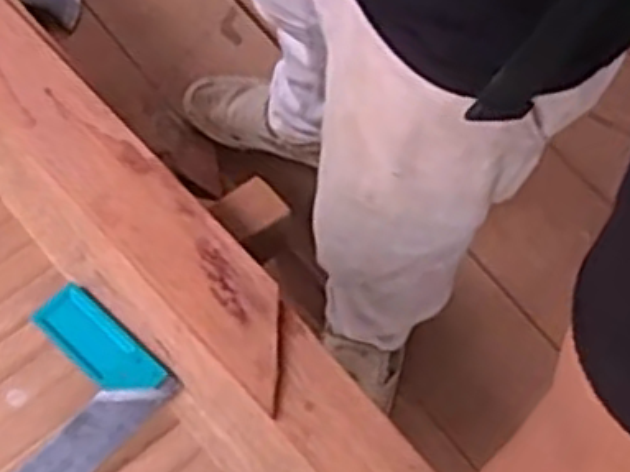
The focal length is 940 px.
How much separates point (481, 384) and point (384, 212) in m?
0.594

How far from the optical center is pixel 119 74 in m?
1.364

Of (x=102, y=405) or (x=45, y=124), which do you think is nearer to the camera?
(x=102, y=405)

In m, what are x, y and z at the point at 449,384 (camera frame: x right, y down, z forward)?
(0.170, 0.189, 1.178)

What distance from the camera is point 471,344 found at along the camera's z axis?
1207 mm

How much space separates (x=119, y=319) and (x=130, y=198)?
0.289ft

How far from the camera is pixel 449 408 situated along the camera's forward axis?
116.7 centimetres

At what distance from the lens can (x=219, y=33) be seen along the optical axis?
1.430m

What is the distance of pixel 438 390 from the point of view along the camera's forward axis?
1170 millimetres

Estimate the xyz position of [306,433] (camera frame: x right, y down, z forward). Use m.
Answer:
(-0.006, 0.134, 0.625)

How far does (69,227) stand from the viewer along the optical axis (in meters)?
0.689

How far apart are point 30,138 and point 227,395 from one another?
9.66 inches

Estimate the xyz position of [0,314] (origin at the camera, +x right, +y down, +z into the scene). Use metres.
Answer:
(-0.226, 0.058, 0.670)

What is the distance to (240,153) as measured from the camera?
130.0 cm

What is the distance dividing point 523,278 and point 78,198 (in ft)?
2.568

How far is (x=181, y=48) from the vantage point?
1.410m

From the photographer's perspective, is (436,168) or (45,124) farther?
(45,124)

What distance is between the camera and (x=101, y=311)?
65.8cm

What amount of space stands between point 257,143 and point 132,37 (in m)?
0.301

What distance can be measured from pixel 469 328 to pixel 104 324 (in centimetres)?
66.2
